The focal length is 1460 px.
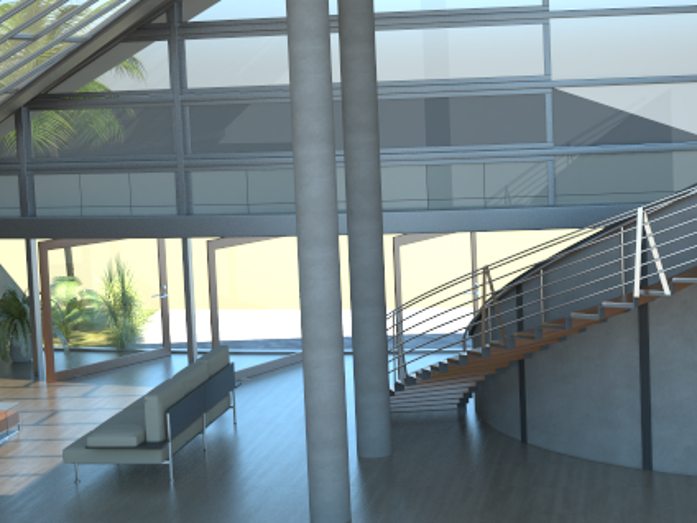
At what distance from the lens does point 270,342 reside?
2055 centimetres

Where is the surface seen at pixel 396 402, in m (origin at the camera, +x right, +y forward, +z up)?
(0.57, 16.96, -1.63)

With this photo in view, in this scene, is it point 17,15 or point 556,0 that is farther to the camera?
point 556,0

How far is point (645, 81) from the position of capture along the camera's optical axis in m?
18.6

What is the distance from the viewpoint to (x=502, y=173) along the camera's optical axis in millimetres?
19015

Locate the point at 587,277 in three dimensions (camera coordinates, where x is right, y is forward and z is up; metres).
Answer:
(2.44, 14.78, -0.16)

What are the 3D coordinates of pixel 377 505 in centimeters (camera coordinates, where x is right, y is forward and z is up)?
(28, 1386, -230)

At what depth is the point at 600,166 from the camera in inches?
743

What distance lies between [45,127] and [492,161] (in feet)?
20.7

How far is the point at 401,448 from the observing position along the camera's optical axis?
15955 millimetres

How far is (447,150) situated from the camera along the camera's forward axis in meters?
19.1

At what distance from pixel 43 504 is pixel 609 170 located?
848cm

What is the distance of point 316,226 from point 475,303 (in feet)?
26.6

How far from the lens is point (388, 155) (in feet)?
62.9

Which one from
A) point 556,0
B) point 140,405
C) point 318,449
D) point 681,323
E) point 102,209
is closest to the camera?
point 318,449

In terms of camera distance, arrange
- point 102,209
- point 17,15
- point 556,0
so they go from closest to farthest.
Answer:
point 17,15 → point 556,0 → point 102,209

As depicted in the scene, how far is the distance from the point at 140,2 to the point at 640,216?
26.4 ft

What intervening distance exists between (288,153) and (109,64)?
2.82 meters

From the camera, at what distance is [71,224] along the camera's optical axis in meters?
20.2

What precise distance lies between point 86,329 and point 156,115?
129 inches

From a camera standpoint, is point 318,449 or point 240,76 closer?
point 318,449

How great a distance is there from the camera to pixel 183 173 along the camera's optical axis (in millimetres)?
19856

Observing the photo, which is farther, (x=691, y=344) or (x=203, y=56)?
(x=203, y=56)
